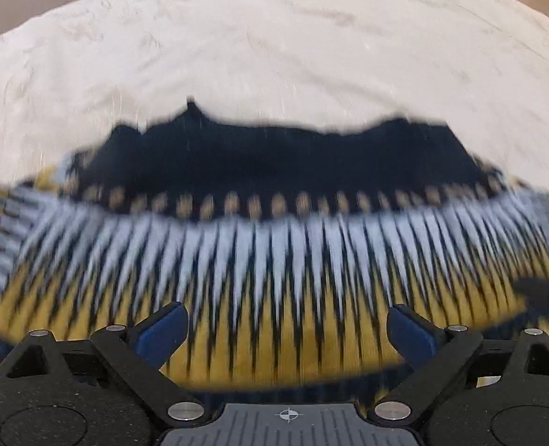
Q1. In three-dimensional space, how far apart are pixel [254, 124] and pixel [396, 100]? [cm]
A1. 16.0 cm

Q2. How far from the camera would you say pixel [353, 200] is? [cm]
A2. 22.7 cm

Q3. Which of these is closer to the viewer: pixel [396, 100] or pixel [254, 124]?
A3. pixel [254, 124]

